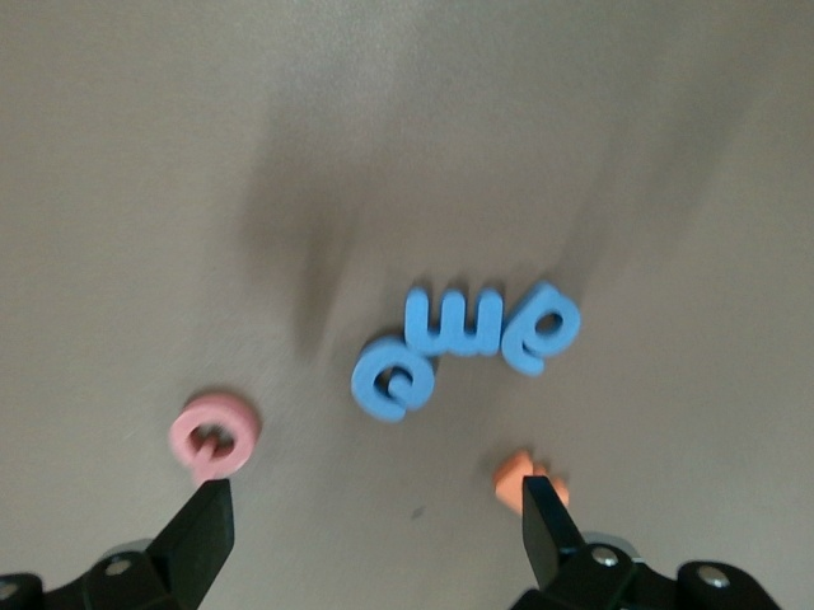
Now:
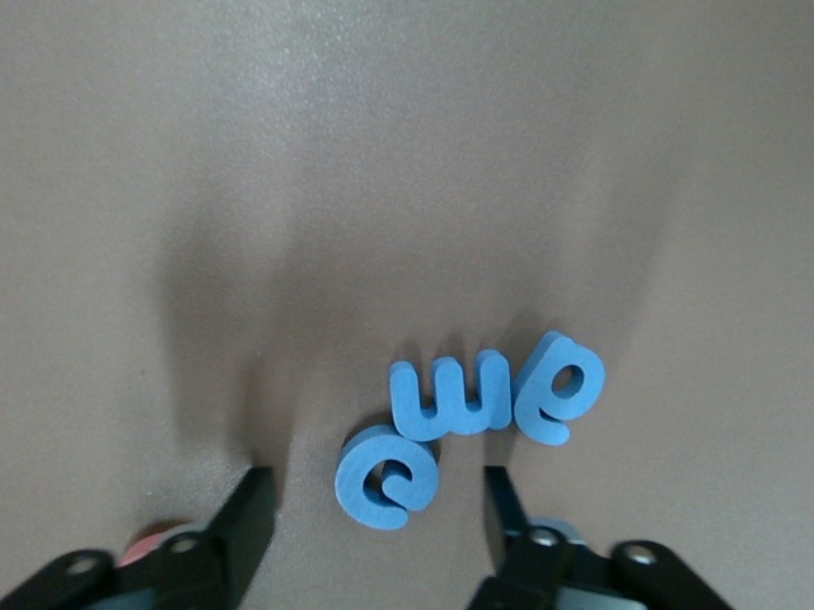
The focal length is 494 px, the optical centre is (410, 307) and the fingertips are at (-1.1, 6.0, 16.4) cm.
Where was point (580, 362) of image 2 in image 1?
[562, 311]
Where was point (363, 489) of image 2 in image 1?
[373, 386]
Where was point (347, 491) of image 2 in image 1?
[360, 385]
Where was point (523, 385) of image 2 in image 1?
[512, 322]
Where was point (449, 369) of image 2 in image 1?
[454, 301]
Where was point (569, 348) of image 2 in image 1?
[554, 298]
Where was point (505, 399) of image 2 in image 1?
[496, 332]
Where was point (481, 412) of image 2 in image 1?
[475, 339]
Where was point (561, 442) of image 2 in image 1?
[537, 374]
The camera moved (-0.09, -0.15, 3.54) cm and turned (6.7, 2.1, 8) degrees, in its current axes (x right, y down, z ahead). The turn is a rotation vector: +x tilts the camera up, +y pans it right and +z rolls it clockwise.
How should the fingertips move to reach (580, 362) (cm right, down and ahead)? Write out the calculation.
Same point in image 1: (562, 311)
Lens distortion: small
Without the rotation = (562, 311) rotated by (-6.7, -2.1, -8) degrees = (546, 349)
Disparity in x = 546 - 580 = -34 px
Pixels from centre = 546 - 410 = 136 px
Depth = (focal length * move right - pixels from centre * move ahead) / disparity = (494 * (-0.09) - 136 * 3.54) / (-34) = (-44.46 - 481.44) / (-34) = -525.9 / (-34) = 15.5 cm
Right of the camera = (x - centre x) * depth / focal length = (580 - 410) * 15.5 / 494 = 5.3 cm
Down from the camera = (y - centre y) * depth / focal length = (362 - 307) * 15.5 / 494 = 1.7 cm
From the fingertips = (right, down, depth) - fingertips = (5.3, 1.7, 15.5) - (-1.1, 6.0, 16.4) = (6.4, -4.3, -0.9) cm
Between the fingers? no
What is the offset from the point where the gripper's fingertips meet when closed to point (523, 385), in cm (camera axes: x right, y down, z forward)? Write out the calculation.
Same point in image 1: (512, 322)
Lens distortion: small
Without the rotation = (512, 322) rotated by (-6.7, -2.1, -8) degrees = (499, 367)
Disparity in x = 499 - 523 = -24 px
Pixels from centre = 499 - 410 = 89 px
Depth = (focal length * move right - pixels from centre * move ahead) / disparity = (494 * (-0.09) - 89 * 3.54) / (-24) = (-44.46 - 315.06) / (-24) = -359.52 / (-24) = 15.0 cm
Right of the camera = (x - centre x) * depth / focal length = (523 - 410) * 15.0 / 494 = 3.4 cm
Down from the camera = (y - centre y) * depth / focal length = (385 - 307) * 15.0 / 494 = 2.4 cm
From the fingertips = (right, down, depth) - fingertips = (3.4, 2.4, 15.0) - (-1.1, 6.0, 16.4) = (4.5, -3.6, -1.4) cm
Between the fingers? no
